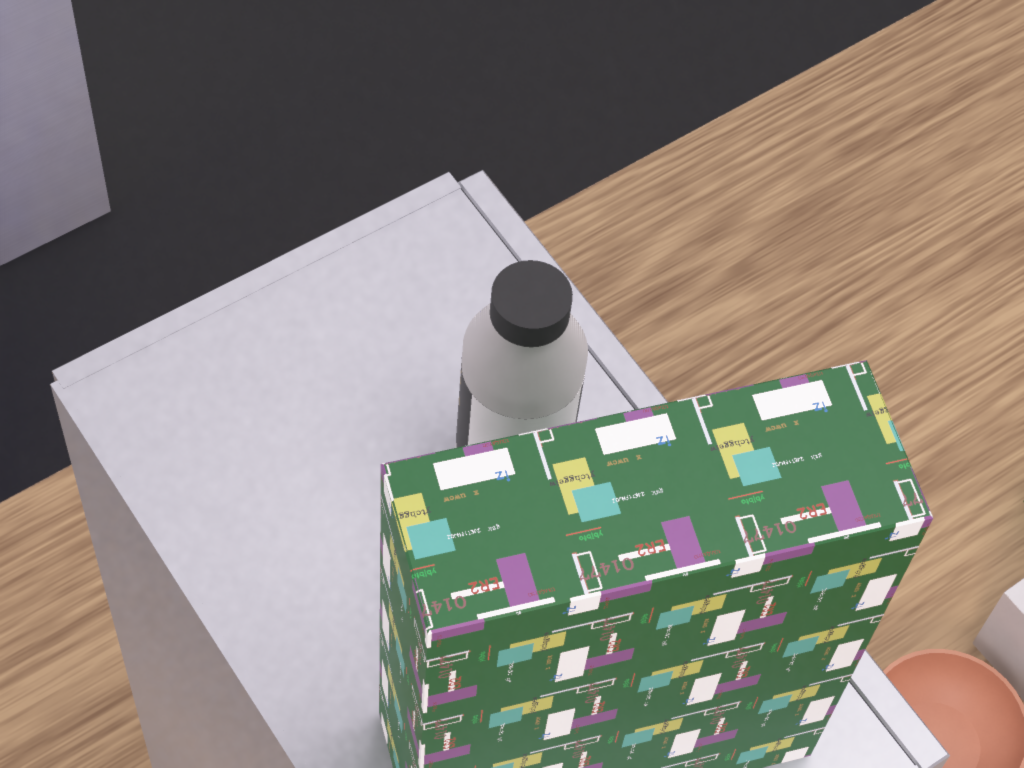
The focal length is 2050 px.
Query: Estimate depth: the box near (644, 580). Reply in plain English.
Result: The box near (644, 580) sits about 0.61 meters away.
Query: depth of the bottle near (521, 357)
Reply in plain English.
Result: 0.76 meters or so.
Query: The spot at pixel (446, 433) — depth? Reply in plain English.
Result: I'd say 0.86 meters.
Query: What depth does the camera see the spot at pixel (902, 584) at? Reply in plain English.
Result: Looks like 1.47 meters.
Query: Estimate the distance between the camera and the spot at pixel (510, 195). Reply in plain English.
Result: The spot at pixel (510, 195) sits about 2.56 meters away.
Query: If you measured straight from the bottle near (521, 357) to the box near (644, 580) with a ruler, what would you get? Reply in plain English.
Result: approx 0.17 meters
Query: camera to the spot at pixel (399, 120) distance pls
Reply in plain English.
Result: 2.61 meters, roughly.
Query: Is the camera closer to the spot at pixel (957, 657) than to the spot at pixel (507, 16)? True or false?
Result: true
